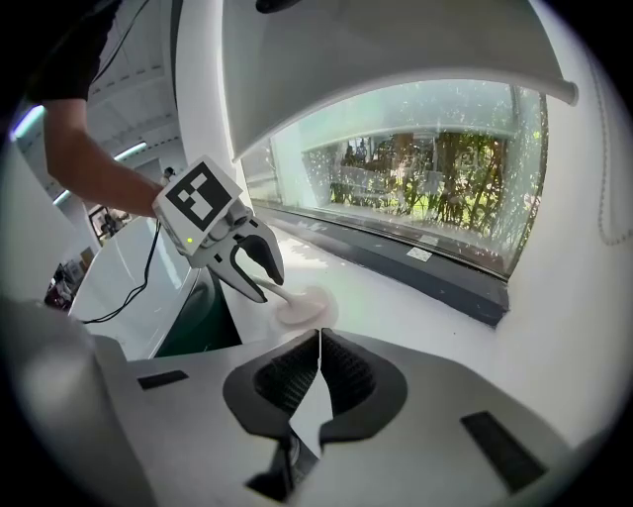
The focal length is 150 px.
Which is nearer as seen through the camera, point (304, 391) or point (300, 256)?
point (304, 391)

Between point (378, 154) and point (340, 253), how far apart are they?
31.5cm

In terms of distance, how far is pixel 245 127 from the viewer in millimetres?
306

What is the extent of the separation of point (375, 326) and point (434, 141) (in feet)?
1.388

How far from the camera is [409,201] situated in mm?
363

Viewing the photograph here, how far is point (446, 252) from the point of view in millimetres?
253

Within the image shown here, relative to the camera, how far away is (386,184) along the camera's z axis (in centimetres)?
40.2

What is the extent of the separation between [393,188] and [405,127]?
17.2 cm

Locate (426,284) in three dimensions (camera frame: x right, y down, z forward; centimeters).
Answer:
(18.9, 5.4, 22.6)

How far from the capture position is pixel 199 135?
38.1cm

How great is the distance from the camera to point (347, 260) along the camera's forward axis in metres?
0.360

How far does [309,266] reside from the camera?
1.191 ft

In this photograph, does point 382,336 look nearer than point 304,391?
No

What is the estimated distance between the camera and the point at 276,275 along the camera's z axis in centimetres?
22.9

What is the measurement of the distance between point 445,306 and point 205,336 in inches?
17.37

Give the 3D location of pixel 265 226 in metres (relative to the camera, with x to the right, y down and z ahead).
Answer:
(-0.080, -0.041, 0.215)

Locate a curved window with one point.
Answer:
[435, 167]

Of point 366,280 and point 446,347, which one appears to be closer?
point 446,347
